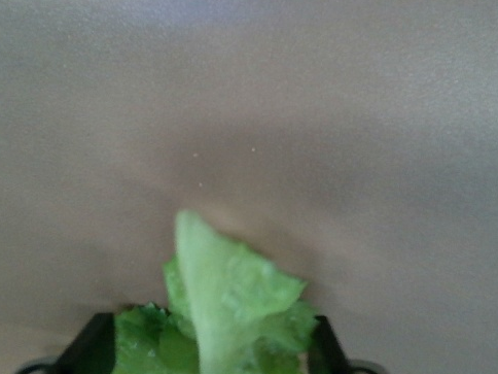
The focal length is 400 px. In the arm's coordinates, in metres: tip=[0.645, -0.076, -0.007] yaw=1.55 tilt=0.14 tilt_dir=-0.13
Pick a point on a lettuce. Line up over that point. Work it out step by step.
Lettuce: at (211, 364)
Going straight down, the gripper lands at: (214, 330)
Gap right in the image ~ 0.003 m
Gap up in the image ~ 0.014 m (measured parallel to the ground, though from here the point appears below the landing spot)
Image right, in the arm's axes = (cos(yaw), sin(yaw)) = (cos(1.55), sin(1.55)) = (0.021, 1.000)
Image up, in the arm's axes = (-sin(yaw), cos(yaw)) = (-1.000, 0.021)
Move = gap right * image right + gap up * image up = 0.003 * (0.021, 1.000) + 0.014 * (-1.000, 0.021) = (-0.014, 0.003) m
Goal = tip + move = (0.645, -0.076) + (-0.014, 0.003) = (0.631, -0.073) m
Length of the move = sqrt((-0.014)**2 + 0.003**2) = 0.014 m
Lined up before moving (within 0.02 m)? 0.014 < 0.02, so yes
